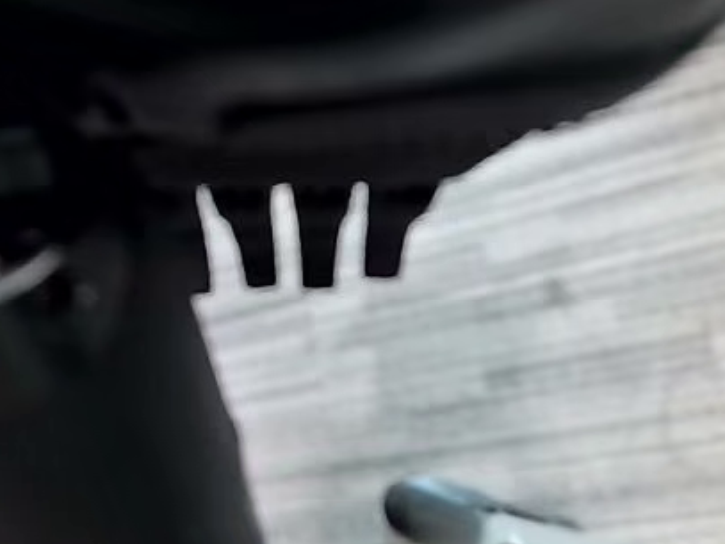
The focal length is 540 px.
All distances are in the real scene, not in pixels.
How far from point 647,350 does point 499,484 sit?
192 mm

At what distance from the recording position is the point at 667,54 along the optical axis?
0.057m

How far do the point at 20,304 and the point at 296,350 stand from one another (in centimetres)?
59.9

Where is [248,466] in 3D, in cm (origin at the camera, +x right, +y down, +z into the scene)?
(-13.5, 22.9, 61.4)

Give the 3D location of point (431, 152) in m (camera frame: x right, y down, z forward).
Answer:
(0.008, -0.014, 0.064)

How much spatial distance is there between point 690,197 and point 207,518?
0.621 m

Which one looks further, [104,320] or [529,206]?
[529,206]

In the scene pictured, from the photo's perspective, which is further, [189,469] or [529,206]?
[529,206]

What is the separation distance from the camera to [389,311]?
24.74 inches

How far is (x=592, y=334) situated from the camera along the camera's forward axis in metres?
0.562

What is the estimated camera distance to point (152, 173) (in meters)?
0.059

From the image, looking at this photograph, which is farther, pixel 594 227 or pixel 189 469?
pixel 594 227

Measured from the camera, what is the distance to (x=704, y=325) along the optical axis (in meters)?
0.537

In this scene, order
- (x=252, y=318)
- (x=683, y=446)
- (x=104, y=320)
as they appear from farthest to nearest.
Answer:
(x=252, y=318) > (x=683, y=446) > (x=104, y=320)

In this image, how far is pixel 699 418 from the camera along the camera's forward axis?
0.511 metres

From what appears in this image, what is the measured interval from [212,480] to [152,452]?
13 mm

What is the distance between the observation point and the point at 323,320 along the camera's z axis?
0.646m

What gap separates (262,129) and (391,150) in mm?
15

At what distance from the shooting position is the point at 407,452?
57.3 cm

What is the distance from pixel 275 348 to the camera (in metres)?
0.651

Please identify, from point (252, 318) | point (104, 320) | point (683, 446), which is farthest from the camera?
point (252, 318)

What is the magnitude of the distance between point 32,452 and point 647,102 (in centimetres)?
68.8

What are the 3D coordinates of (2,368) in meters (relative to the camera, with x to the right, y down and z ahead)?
(-0.039, 0.010, 0.055)
